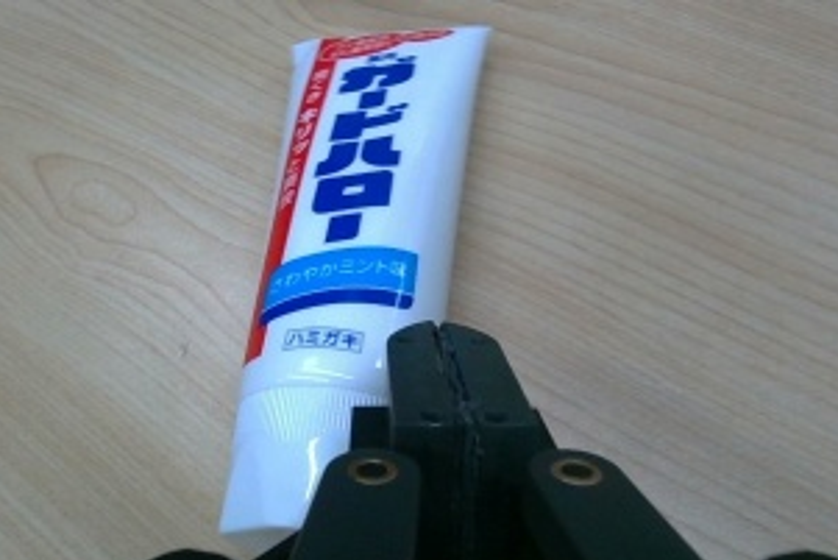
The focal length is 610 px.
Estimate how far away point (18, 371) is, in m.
0.160
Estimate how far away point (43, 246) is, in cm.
17.7
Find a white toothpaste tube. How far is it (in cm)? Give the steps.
Location: (385, 87)
Opposite edges: (263, 270), (447, 300)
Size in the image = √((447 - 263)² + (300 - 270)²) = 186 px
Physical size ≈ 4.5 cm
Depth = focal length × physical size / size in the image = 610 × 4.5 / 186 = 14.8 cm
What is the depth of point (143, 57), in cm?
20.7
